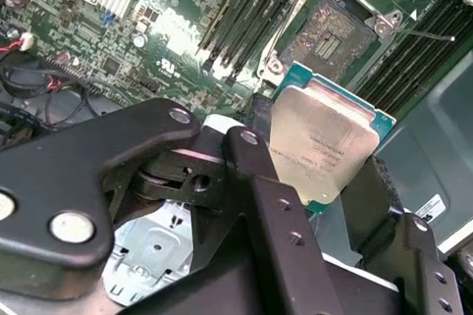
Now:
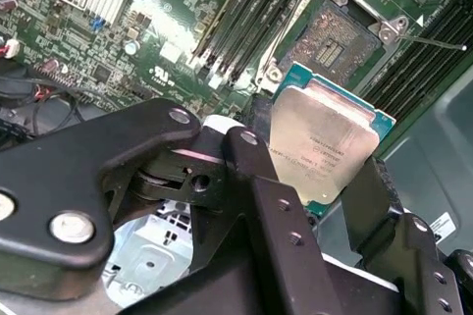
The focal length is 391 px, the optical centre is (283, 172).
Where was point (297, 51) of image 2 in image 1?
[297, 44]
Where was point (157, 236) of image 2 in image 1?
[164, 219]
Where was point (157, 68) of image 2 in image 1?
[164, 60]
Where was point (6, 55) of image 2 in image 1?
[21, 48]
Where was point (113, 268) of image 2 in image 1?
[121, 251]
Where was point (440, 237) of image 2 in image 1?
[431, 217]
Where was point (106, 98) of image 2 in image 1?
[115, 89]
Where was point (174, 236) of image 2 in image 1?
[179, 221]
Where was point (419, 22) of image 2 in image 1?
[413, 16]
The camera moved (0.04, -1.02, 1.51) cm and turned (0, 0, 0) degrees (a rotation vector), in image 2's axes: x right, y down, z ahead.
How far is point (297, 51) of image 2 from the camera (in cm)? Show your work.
Same point in image 1: (297, 44)
Lens distortion: small
With the camera's turn undone = (297, 44) rotated by (0, 0, 0) degrees = (297, 44)
Shift in y = 44 − 51 = -7 px, too small to triangulate
Estimated depth ≈ 28.2 cm
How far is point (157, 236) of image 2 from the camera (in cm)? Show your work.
Same point in image 1: (164, 219)
Lens distortion: small
With the camera's turn undone = (164, 219) rotated by (0, 0, 0) degrees = (164, 219)
Shift in y = 219 − 236 = -17 px
Pixels from centre = 219 − 172 = 47 px
Depth = (focal length × move down − pixels from centre × move ahead) ÷ shift = (391 × (-1.02) − 47 × 1.51) ÷ (-17) = (-398.82 − 70.97) ÷ (-17) = -469.79 ÷ (-17) = 27.6 cm
